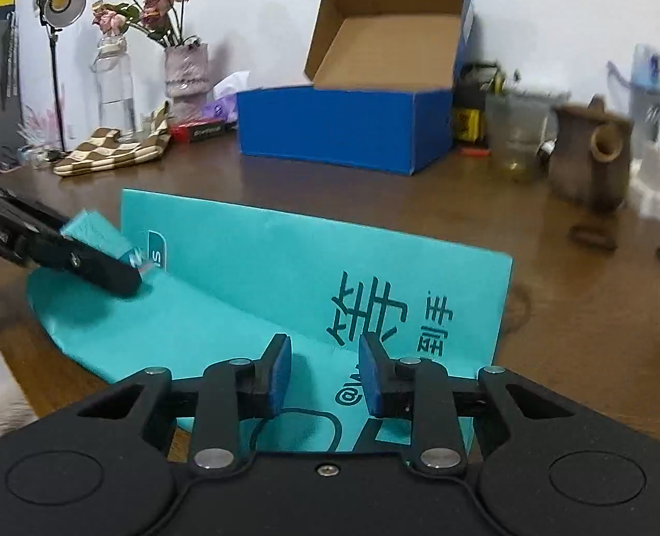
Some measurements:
Question: How far into the scene is the point at <380, 369>, counting from the camera? Round it. Reply in plain English.
Answer: The point at <380, 369> lies at roughly 11 centimetres from the camera.

Question: How far into the scene is the point at <469, 75>, counting from the camera? Round it. Reply in plain English.
Answer: The point at <469, 75> lies at roughly 60 centimetres from the camera.

Question: How far into the scene is the point at <549, 39>, counting from the camera? Round it. Reply in plain English.
Answer: The point at <549, 39> lies at roughly 52 centimetres from the camera.

